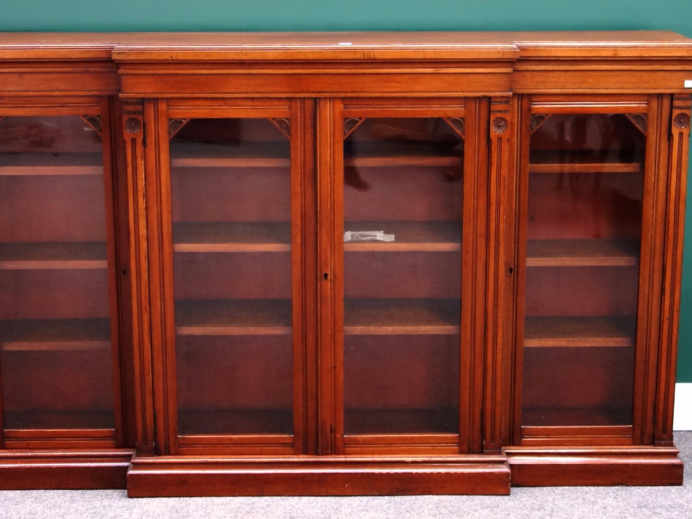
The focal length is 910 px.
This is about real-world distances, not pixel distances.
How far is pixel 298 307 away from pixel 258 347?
0.17m

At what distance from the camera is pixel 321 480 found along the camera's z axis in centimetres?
259

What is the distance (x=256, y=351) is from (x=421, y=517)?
2.11ft

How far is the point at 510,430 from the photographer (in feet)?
8.76

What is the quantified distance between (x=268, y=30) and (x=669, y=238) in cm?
132

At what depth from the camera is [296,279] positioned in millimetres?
2509

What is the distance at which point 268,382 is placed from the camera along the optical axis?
2.59m

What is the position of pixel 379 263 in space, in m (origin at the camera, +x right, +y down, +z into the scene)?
(0.09, 0.01, 2.54)

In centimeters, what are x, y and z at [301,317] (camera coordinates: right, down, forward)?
(-13, 16, 253)

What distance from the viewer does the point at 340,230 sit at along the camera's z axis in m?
2.47

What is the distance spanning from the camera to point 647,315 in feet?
8.49

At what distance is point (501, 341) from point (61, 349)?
1.27 meters

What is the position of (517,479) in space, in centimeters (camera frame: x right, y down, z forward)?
(50, 64, 265)

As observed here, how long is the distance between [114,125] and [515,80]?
1.09m

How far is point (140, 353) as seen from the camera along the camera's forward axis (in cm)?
253

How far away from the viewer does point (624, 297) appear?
8.59 ft

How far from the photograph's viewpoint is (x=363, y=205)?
2482mm

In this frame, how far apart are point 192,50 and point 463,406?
123 centimetres
